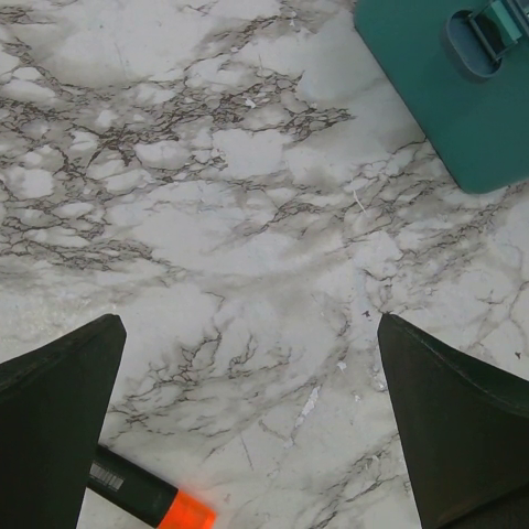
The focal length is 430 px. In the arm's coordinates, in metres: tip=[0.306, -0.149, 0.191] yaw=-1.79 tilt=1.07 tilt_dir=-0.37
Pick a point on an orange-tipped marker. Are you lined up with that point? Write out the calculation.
Orange-tipped marker: at (140, 493)
Going straight down, the gripper lands at: (199, 336)
Gap right in the picture ≈ -0.038 m
Gap up in the picture ≈ -0.102 m
Picture right, in the arm's axes = (cos(yaw), sin(yaw)) = (cos(-1.79), sin(-1.79)) = (-0.217, -0.976)
Picture up, in the arm's axes = (-sin(yaw), cos(yaw)) = (0.976, -0.217)
Move = gap right · picture right + gap up · picture up = -0.038 · (-0.217, -0.976) + (-0.102) · (0.976, -0.217) = (-0.091, 0.059) m
Target = tip + move = (0.306, -0.149) + (-0.091, 0.059) = (0.215, -0.090) m
Length of the move = √((-0.091)² + 0.059²) = 0.108 m
Lined up (within 0.02 m)? 0.108 ≥ 0.02, so no
